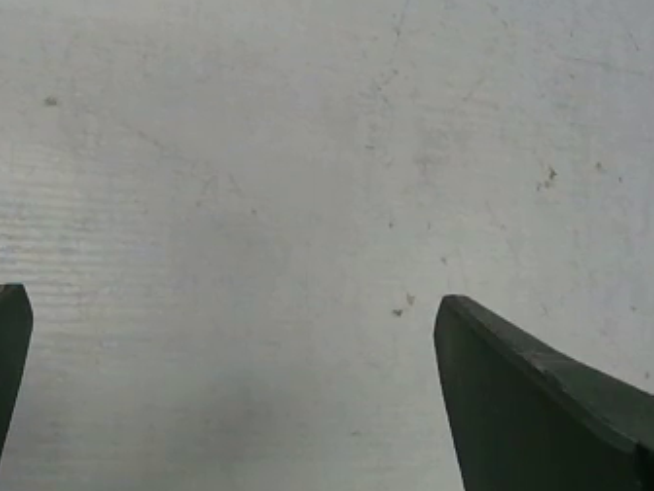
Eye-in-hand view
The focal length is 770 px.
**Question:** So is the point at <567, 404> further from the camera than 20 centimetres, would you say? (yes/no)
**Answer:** no

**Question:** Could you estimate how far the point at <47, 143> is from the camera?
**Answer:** Estimated at 20.7 centimetres.

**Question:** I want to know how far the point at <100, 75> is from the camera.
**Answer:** It's roughly 21.6 centimetres from the lens.

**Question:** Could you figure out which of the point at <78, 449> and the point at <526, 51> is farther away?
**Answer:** I think the point at <526, 51>.

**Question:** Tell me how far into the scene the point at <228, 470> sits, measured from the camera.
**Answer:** It's about 21.7 centimetres away.

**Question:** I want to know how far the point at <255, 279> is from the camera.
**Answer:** Maybe 22.9 centimetres.

